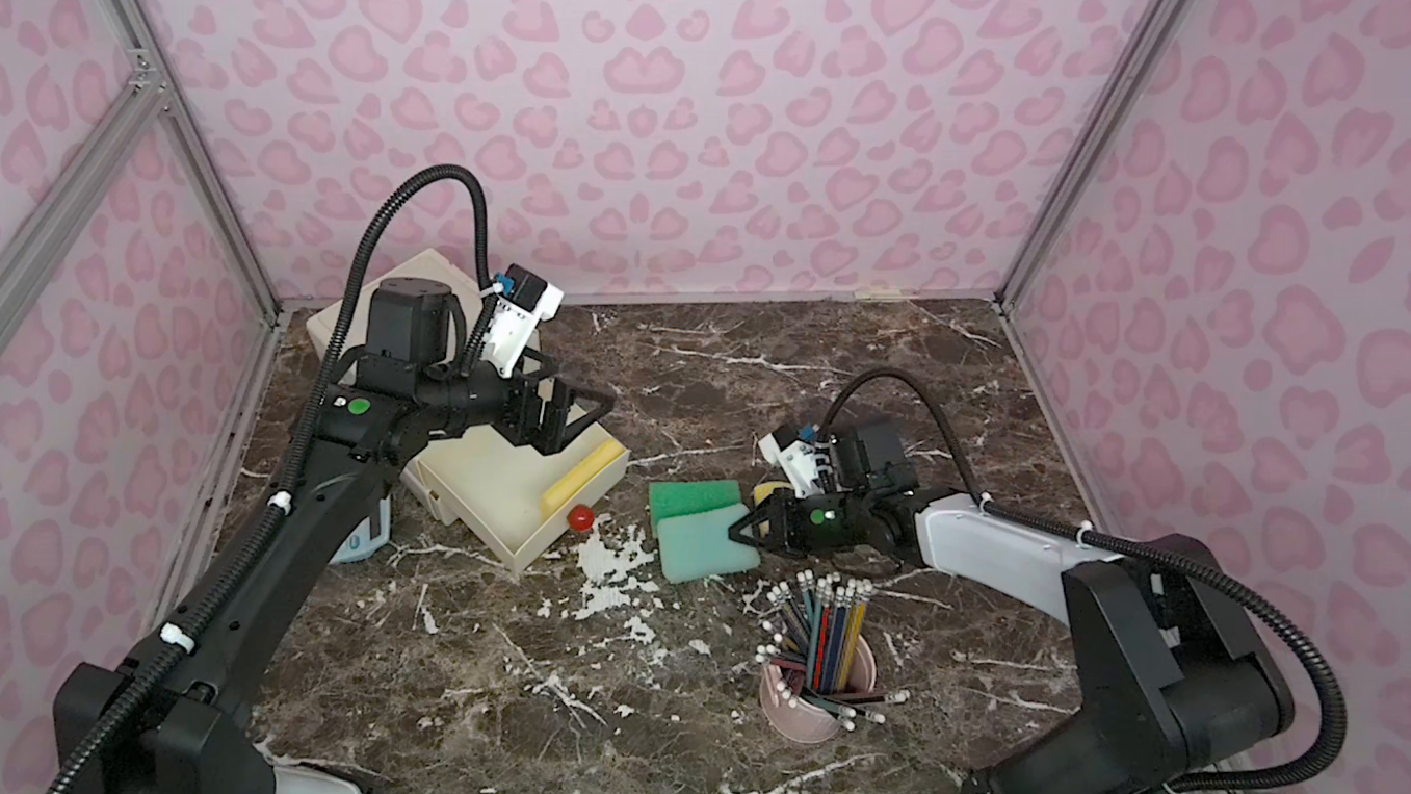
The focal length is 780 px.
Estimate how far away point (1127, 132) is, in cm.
100.5
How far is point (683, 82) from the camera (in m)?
1.001
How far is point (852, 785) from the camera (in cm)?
79.5
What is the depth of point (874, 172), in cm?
110.4
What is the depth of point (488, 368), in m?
0.683
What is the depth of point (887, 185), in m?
1.120
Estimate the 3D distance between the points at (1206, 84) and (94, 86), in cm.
125.3
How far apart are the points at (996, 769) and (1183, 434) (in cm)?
52.9
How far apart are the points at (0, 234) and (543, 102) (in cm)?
61.0
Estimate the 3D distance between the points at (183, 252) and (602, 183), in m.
0.583
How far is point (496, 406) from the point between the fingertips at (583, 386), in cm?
11.4
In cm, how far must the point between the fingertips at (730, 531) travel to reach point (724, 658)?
14.0
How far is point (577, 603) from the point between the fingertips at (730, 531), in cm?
19.9
